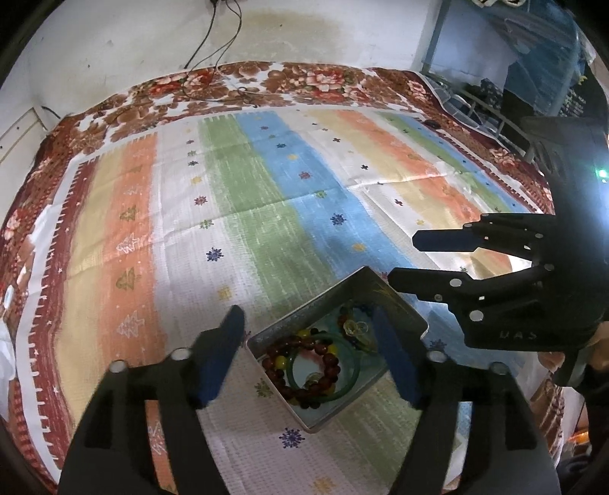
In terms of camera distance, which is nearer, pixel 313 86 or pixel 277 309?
pixel 277 309

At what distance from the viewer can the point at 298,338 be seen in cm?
23.0

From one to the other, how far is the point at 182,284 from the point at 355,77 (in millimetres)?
1091

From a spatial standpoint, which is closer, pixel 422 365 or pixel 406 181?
pixel 422 365

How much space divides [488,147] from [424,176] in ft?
2.21

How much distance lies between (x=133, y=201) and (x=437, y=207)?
59.4 cm

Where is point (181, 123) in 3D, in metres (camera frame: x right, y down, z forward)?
(-0.360, -0.361, 0.517)

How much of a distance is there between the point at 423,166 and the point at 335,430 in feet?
1.98

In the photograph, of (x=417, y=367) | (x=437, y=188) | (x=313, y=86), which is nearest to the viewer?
(x=417, y=367)

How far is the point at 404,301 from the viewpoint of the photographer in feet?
0.68

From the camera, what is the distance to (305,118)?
1.957 feet

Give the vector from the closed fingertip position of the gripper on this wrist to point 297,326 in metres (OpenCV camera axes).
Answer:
(-0.011, 0.041, 0.097)

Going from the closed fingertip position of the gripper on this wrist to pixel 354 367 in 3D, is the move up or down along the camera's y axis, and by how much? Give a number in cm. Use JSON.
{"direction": "down", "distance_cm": 8.1}

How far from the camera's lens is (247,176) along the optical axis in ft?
1.31

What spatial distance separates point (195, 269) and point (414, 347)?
272 mm

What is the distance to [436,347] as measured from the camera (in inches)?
9.18

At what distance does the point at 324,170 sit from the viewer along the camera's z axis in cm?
43.9

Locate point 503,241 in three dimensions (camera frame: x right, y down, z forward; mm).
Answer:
(145, -7, 129)

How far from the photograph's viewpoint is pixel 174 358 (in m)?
0.08

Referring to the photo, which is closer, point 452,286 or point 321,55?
point 452,286

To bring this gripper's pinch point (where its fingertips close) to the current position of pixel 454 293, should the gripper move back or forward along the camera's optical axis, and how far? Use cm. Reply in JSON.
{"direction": "back", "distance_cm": 2.5}

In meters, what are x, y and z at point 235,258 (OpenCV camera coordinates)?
(-0.096, 0.009, 0.296)

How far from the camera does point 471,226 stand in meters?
0.15

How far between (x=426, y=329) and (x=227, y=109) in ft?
2.42

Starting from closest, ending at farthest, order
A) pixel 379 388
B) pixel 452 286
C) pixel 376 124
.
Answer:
pixel 452 286 < pixel 379 388 < pixel 376 124

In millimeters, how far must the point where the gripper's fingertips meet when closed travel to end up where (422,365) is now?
74

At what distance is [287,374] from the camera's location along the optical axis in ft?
0.70
